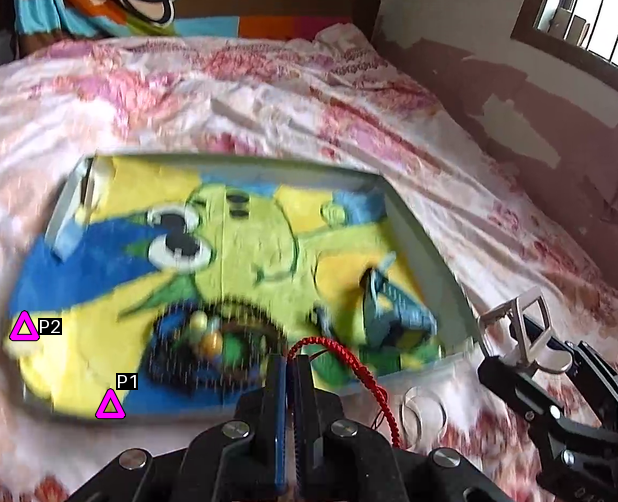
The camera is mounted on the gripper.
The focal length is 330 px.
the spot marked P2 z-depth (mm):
143
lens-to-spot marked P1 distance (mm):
162
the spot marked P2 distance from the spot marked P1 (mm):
75
